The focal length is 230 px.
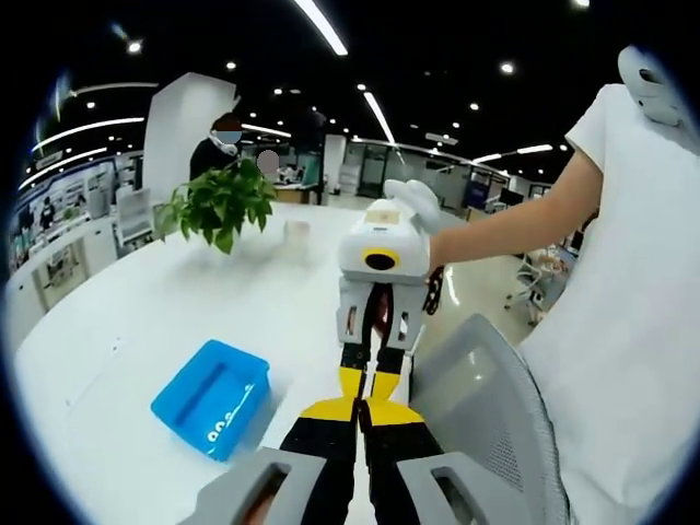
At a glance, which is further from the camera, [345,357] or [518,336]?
[518,336]

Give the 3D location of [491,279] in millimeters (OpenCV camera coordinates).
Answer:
(1933, -68, 3088)

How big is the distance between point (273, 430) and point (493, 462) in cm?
28.4

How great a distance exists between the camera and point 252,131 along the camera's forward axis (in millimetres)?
4031

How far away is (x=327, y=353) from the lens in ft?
1.343

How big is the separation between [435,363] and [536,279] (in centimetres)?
229.5

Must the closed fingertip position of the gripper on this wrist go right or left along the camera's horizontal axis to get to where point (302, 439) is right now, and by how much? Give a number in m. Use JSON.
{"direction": "left", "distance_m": 0.025}

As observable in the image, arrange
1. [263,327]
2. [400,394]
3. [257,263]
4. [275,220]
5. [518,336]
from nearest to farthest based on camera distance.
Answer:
[400,394]
[263,327]
[257,263]
[275,220]
[518,336]

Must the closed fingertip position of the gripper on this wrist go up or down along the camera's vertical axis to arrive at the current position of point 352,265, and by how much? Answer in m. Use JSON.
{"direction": "up", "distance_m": 0.073}

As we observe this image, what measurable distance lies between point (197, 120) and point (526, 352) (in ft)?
11.342

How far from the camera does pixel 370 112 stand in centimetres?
387.0

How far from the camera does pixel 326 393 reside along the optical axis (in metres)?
0.331

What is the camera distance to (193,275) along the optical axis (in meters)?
0.565

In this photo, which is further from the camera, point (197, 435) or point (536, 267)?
point (536, 267)

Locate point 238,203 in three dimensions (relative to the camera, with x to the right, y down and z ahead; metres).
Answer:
(-0.336, -0.217, 0.537)

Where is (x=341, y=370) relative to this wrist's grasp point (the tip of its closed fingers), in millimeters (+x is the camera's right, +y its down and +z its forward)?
(-21, 15, 73)

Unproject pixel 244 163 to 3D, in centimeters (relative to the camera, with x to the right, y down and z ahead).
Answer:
(-34.7, -35.4, 54.7)

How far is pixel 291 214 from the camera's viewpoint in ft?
4.278

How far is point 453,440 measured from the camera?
0.819 ft

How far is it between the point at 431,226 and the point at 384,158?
5821 mm

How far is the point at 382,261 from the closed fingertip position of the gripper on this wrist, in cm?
9.2

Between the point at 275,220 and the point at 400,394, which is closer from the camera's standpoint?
the point at 400,394

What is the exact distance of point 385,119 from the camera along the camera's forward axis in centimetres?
417.7

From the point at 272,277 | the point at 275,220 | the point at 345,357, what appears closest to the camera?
the point at 345,357

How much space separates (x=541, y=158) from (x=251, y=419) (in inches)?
244.29

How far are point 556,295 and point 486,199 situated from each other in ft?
12.927

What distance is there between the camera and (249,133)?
4033mm
